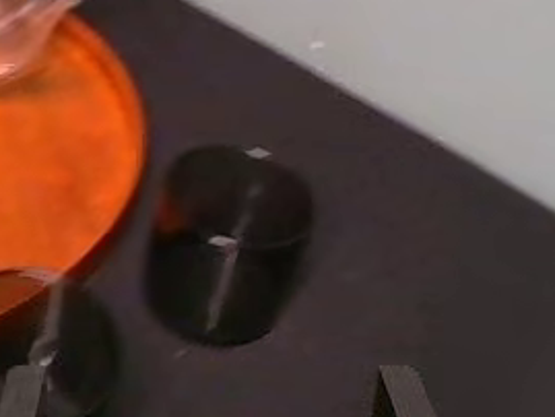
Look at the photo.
[request] Is pixel (345, 380) or is pixel (5, 327) the farther one from the camera?
Options: pixel (5, 327) | pixel (345, 380)
[reply] pixel (345, 380)
[request] Does the camera see pixel (188, 236) at a greater distance than pixel (258, 234)?
Options: Yes | No
[reply] No
[request] depth from camera for pixel (50, 3)
Options: 397 millimetres | 861 millimetres
[reply] 397 millimetres
[request] How far back from the lens is pixel (477, 306)?
Options: 2048 millimetres | 1198 millimetres | 410 millimetres | 701 millimetres
[reply] 410 millimetres
[request] distance from pixel (345, 380) to pixel (258, 234)?
Options: 111 millimetres | 55 millimetres | 159 millimetres | 78 millimetres
[reply] 78 millimetres
